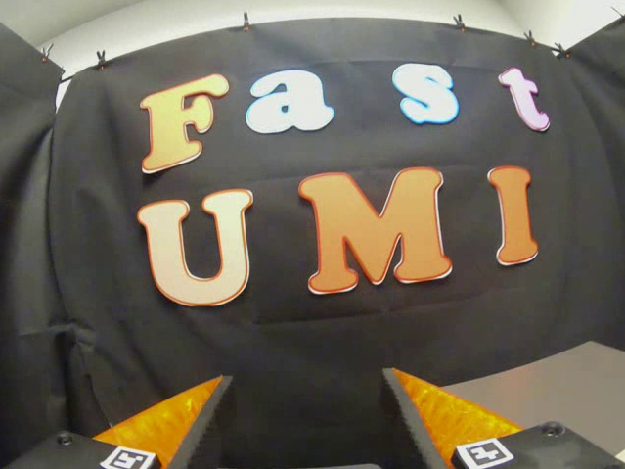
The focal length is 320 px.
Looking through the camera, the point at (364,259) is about 0.793 m away.
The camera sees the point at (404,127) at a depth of 0.841 m.
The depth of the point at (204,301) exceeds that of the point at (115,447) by 0.747 m.
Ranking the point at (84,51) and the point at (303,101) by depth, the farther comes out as the point at (84,51).
